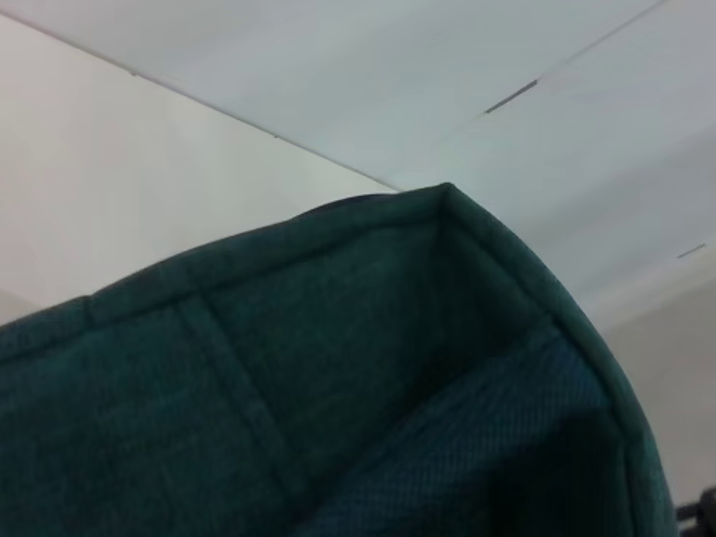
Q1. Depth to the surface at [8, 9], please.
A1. 15.7 inches.

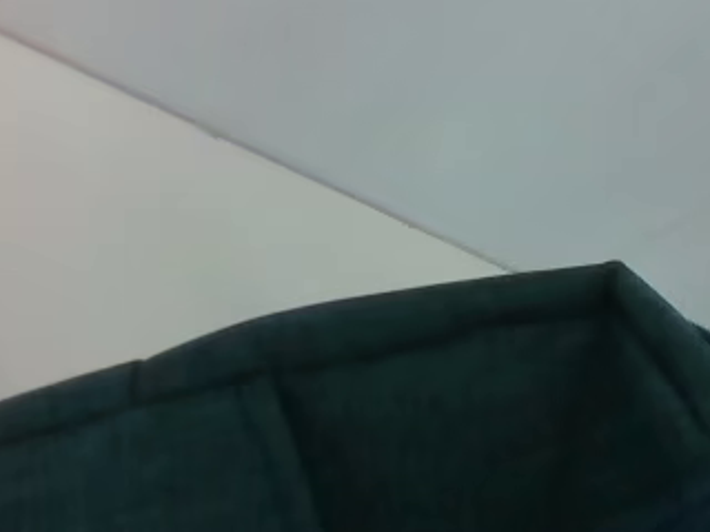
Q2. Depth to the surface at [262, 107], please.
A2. 19.9 inches.

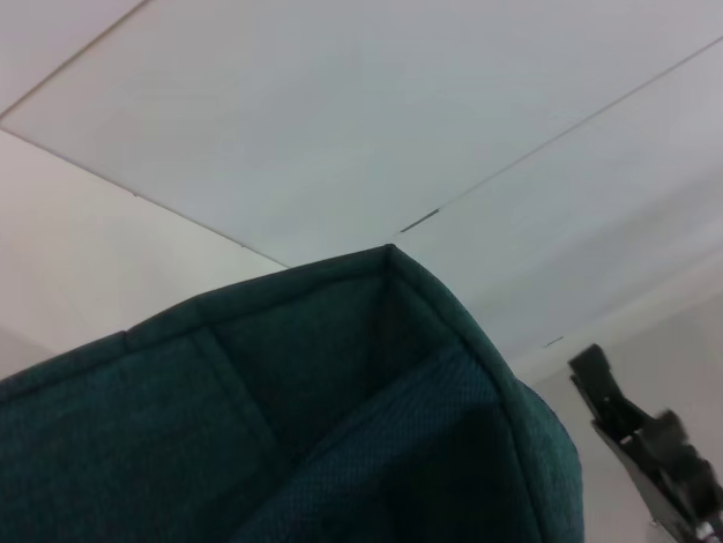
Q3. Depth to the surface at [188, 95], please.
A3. 16.5 inches.

